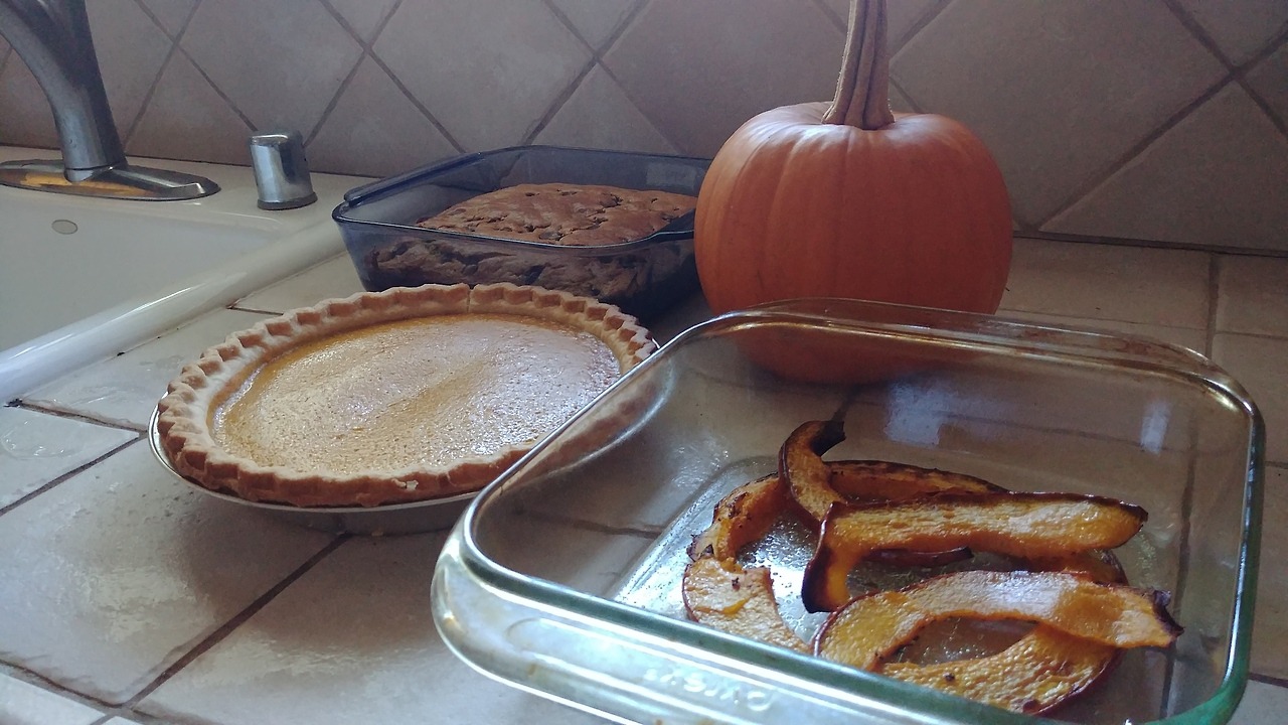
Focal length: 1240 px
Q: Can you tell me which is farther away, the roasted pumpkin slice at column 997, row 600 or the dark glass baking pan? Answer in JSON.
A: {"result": "dark glass baking pan"}
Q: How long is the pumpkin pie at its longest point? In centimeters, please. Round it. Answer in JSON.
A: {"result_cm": 23}
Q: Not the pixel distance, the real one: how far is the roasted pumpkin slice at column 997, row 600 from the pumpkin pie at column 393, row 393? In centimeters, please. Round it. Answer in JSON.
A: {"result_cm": 29}
